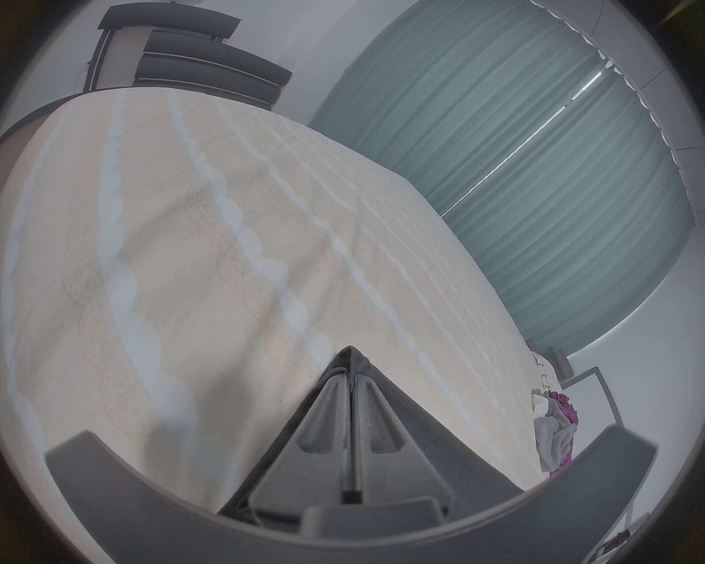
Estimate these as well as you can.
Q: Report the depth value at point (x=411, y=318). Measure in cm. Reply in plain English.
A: From the lens, point (x=411, y=318) is about 18.8 centimeters away.
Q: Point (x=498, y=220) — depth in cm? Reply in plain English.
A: The camera depth at point (x=498, y=220) is 112.7 centimeters.
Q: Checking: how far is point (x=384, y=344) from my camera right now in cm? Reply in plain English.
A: Point (x=384, y=344) has a depth from the camera of 14.3 centimeters.
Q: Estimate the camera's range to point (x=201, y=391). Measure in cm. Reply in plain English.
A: In camera coordinates, point (x=201, y=391) has a depth of 5.8 centimeters.
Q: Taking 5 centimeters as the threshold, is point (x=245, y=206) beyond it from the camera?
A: Yes
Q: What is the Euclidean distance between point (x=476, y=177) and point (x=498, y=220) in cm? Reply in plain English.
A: The direct distance between point (x=476, y=177) and point (x=498, y=220) works out to 34.7 centimeters.
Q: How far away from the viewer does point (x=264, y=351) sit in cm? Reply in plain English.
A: Relative to the camera, point (x=264, y=351) sits at a depth of 8.6 centimeters.
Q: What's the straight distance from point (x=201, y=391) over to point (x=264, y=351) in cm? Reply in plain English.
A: Straight-line distance, point (x=201, y=391) to point (x=264, y=351): 3.5 centimeters.
